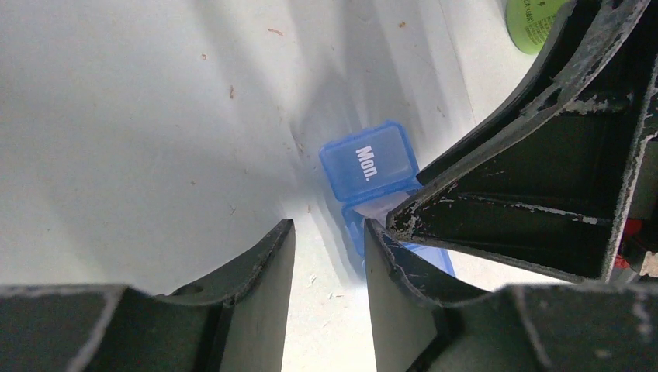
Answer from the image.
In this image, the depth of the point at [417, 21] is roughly 7.9 inches.
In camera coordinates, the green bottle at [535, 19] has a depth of 9.0 inches.
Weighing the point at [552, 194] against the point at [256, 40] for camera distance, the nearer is the point at [552, 194].
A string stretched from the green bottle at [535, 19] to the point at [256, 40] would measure 7.8 inches.
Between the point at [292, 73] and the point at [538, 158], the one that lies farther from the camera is the point at [292, 73].
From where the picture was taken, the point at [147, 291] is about 4.9 inches away.
